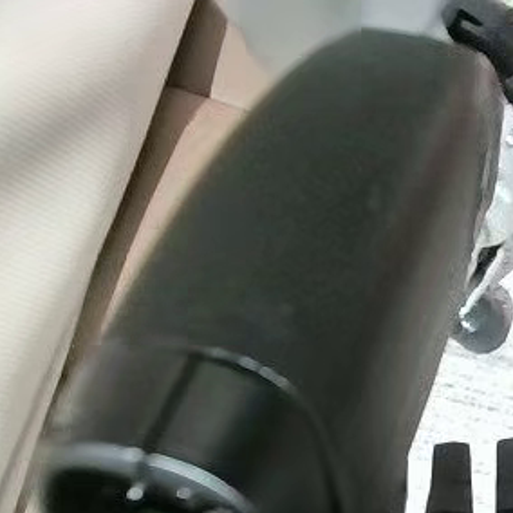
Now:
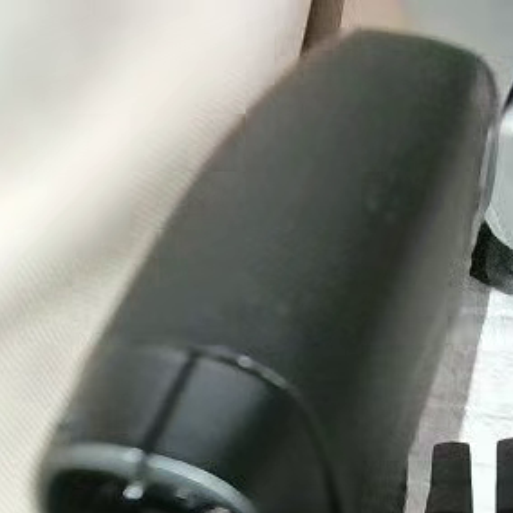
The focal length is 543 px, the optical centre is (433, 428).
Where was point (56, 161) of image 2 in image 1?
out of view
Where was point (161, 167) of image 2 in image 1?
[6, 140]
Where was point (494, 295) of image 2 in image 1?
hidden
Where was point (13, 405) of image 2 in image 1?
out of view
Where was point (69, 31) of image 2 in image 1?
out of view
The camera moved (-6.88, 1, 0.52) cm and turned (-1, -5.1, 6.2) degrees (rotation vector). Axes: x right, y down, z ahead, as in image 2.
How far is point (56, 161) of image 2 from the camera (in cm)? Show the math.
In image 1: out of view, so can't triangulate
Estimated depth ≈ 28.9 cm
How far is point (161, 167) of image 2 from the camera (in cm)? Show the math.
In image 1: (6, 140)
Lens distortion: small
Corrected for the turn = (6, 140) rotated by (1, 5.1, -6.2) degrees = (49, 190)
Parallax in x = 49 − 161 = -112 px
Pixels from centre = 49 − 433 = -384 px
Depth = (focal length × move right − pixels from centre × move ahead) ÷ parallax = (543 × (-6.88) − (-384) × 0.52) ÷ (-112) = (-3735.84 − (-199.68)) ÷ (-112) = -3536.16 ÷ (-112) = 31.6 cm
